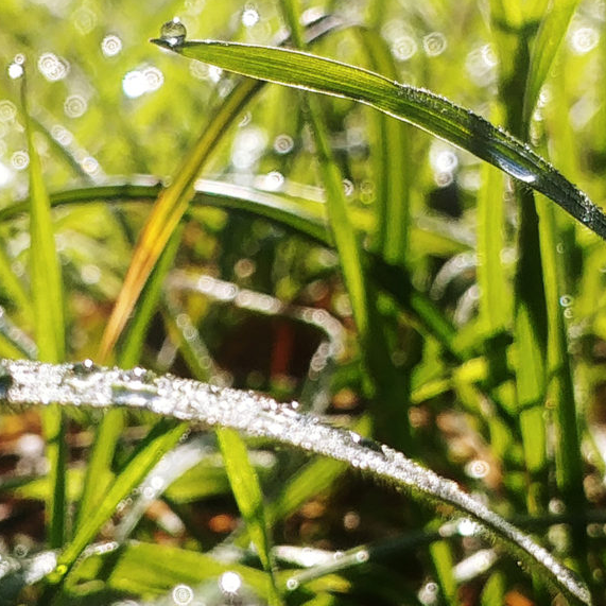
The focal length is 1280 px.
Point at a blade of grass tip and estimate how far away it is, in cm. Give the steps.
Pixel: (48, 312)
Edges: (21, 56), (63, 541)
Apparent span = √((63 - 21)² + (541 - 56)²) = 487 px
Real span ≈ 3.0 cm
Distance = focal length × real span / apparent span = 1280 × 3.0 / 487 = 7.9 cm
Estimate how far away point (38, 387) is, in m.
0.060
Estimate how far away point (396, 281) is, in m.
0.090
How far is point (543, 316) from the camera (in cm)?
8.0
